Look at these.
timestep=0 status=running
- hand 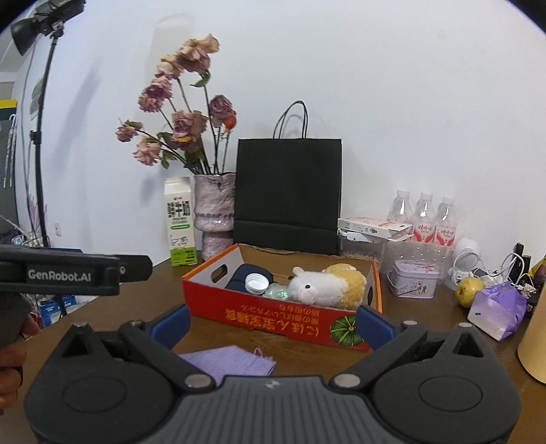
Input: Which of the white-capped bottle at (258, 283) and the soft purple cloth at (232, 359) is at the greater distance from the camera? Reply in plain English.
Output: The white-capped bottle, it's more distant.
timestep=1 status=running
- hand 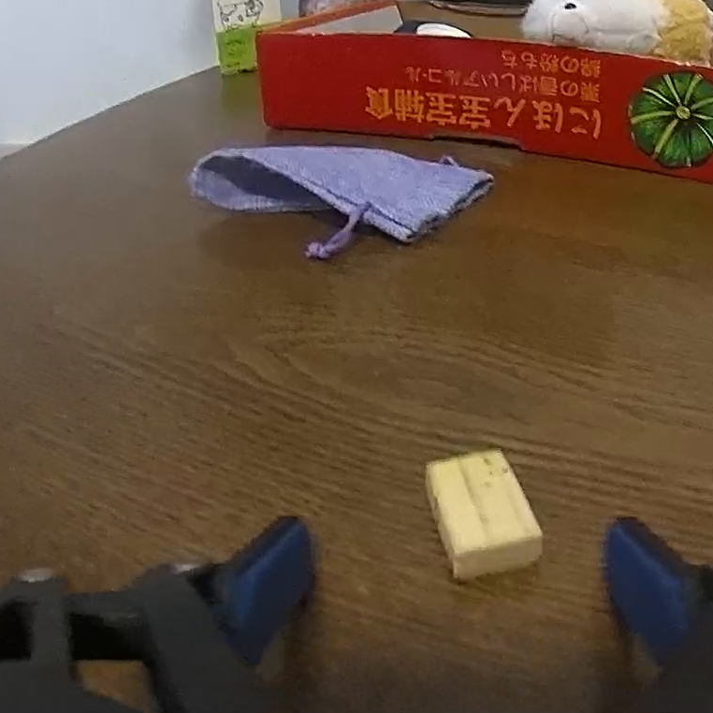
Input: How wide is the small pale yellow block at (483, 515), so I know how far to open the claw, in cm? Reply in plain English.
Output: Just about 2.3 cm.
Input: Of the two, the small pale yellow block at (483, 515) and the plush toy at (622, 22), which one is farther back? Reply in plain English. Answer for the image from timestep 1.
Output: Probably the plush toy.
